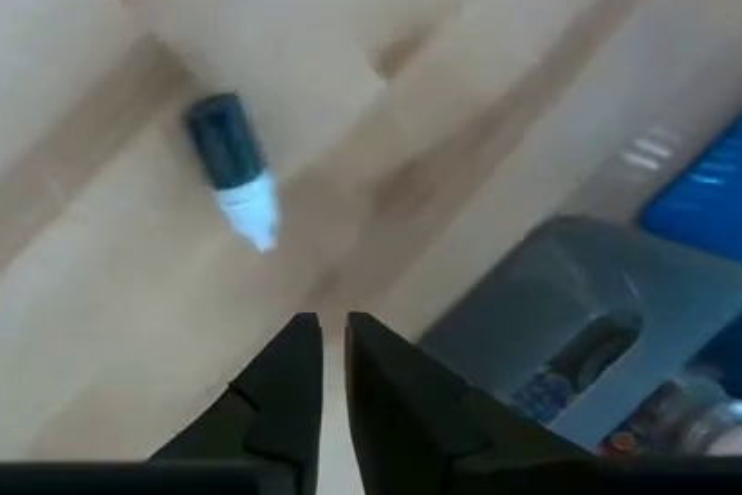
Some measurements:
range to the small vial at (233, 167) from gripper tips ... 8 cm
